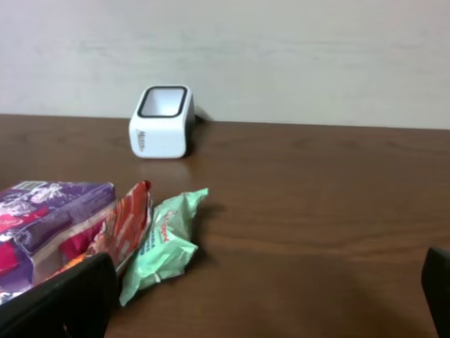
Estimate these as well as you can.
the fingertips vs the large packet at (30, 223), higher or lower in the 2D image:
lower
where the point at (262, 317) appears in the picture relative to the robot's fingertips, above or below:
below
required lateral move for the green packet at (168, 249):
left
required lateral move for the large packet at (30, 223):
left
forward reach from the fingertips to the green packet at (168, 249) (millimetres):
138
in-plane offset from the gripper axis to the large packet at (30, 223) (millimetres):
left 192 and down 73
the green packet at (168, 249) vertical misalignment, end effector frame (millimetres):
down 103
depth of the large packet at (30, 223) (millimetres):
246
